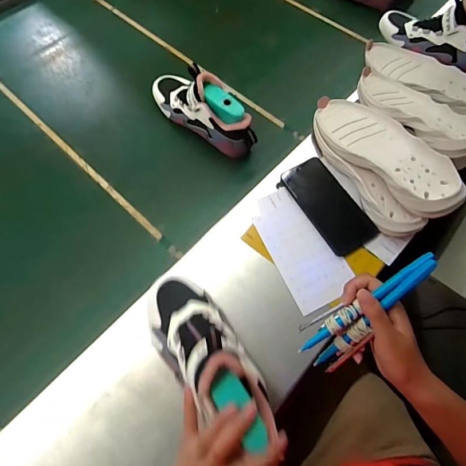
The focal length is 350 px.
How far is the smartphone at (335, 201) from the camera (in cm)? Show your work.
Edge pixels: (296, 165), (361, 248)
Actual span across the view ≈ 16.8 cm
Apparent span = √((361 - 296)² + (248 - 165)²) = 105 px
Distance from the camera = focal length · actual span / apparent span = 350 · 16.8 / 105 = 56.0 cm
